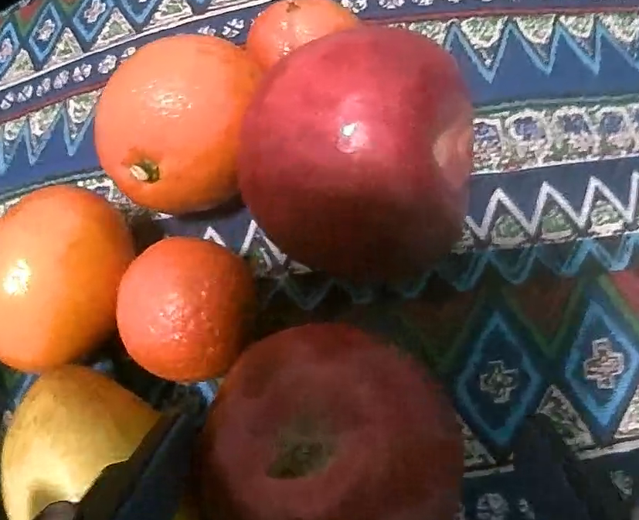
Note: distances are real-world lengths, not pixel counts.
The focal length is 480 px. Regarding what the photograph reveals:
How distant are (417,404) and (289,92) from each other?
0.255 ft

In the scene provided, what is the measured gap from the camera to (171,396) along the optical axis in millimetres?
157

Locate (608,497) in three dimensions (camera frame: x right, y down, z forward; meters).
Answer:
(0.052, 0.042, 0.066)

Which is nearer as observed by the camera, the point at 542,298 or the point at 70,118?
the point at 542,298

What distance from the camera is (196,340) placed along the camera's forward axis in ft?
0.42

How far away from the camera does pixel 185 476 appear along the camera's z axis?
0.10 metres

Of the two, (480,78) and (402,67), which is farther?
(480,78)

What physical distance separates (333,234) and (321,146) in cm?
2.1

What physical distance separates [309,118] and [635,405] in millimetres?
129

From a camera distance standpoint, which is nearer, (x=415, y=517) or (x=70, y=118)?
(x=415, y=517)

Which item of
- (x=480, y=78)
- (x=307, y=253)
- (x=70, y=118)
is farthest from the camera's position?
(x=70, y=118)

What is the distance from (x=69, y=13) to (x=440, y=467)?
28.7cm

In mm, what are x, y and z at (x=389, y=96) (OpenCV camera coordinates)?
(15, -37, 102)

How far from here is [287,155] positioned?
0.362 feet

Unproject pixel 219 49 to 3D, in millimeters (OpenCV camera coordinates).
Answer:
(-32, -65, 136)

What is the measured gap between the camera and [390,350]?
111mm

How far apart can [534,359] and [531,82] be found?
10.8 centimetres

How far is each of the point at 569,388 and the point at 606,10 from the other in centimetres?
16.8

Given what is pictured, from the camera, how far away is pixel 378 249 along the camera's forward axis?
11.6 cm

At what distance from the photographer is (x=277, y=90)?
0.11 meters

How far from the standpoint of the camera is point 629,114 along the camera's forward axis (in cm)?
15.3

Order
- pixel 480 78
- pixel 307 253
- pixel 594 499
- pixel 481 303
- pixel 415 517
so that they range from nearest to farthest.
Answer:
1. pixel 594 499
2. pixel 415 517
3. pixel 307 253
4. pixel 481 303
5. pixel 480 78

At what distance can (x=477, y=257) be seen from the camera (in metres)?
0.15
